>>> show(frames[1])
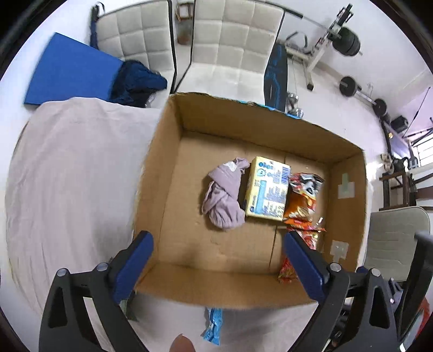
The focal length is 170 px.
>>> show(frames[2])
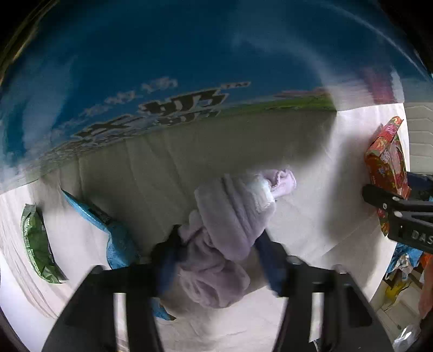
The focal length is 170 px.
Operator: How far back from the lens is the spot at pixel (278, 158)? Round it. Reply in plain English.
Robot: About 11 cm.
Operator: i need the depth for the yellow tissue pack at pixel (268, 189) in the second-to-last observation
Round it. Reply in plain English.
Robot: Estimated at 25 cm.
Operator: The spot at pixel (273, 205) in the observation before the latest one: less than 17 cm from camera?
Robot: No.
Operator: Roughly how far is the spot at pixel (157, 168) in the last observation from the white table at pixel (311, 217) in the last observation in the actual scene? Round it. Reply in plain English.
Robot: I get 12 cm.
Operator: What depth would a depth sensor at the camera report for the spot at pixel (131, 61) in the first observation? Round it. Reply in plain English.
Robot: The spot at pixel (131, 61) in the first observation sits about 56 cm away.
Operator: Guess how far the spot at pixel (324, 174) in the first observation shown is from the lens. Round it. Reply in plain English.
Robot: Roughly 30 cm.
